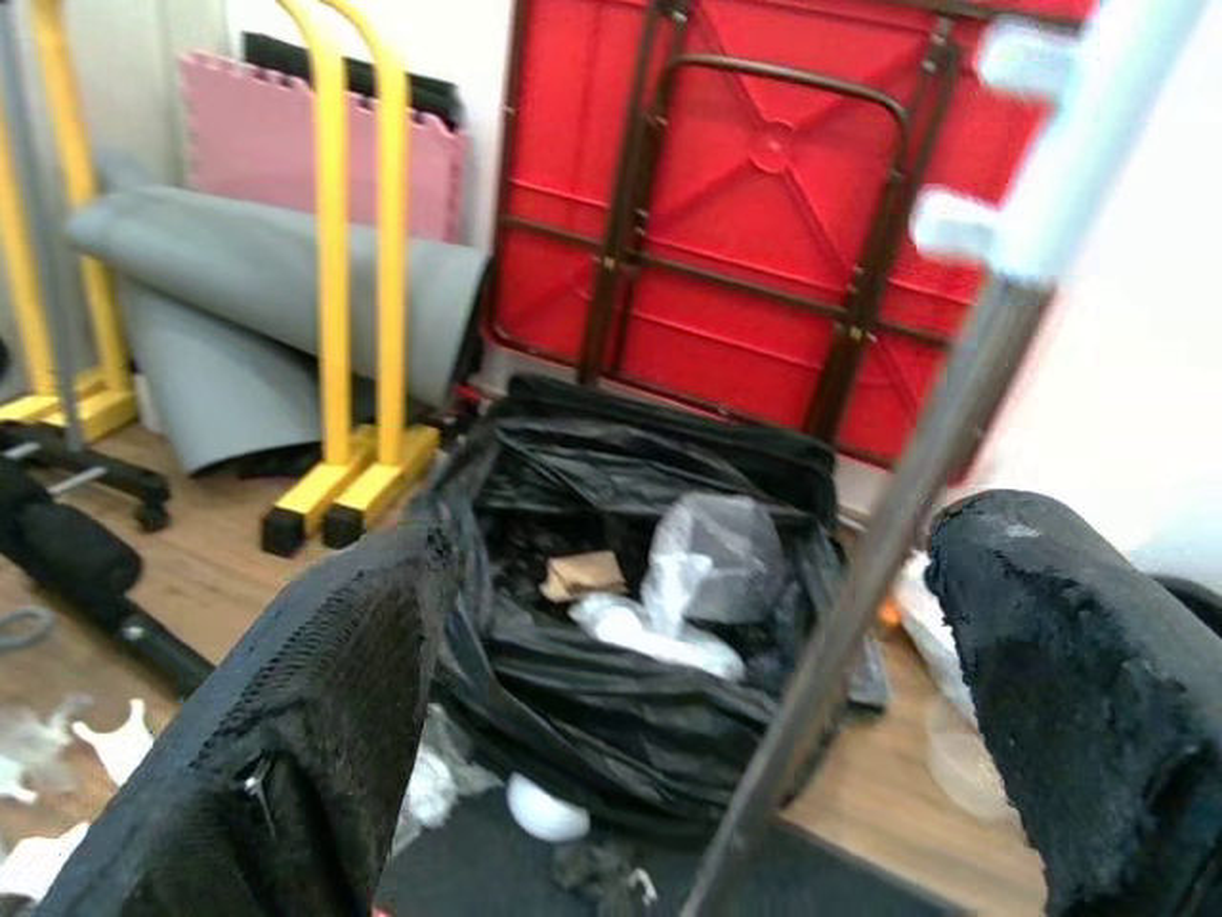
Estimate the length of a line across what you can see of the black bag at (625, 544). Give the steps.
True size ≈ 46.5 cm
Edges: (514, 771), (688, 416)
Size in the image = sqrt((688 - 514)^2 + (771 - 416)^2) = 395 px
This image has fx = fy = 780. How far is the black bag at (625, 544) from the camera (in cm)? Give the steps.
Depth = focal length * true size / size in the image = 780 * 46.5 / 395 = 91.8 cm
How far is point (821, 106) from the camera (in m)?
1.047
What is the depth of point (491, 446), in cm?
92.2
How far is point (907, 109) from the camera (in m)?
1.001
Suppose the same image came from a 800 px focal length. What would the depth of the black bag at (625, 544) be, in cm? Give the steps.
Depth = focal length * true size / size in the image = 800 * 46.5 / 395 = 94.2 cm
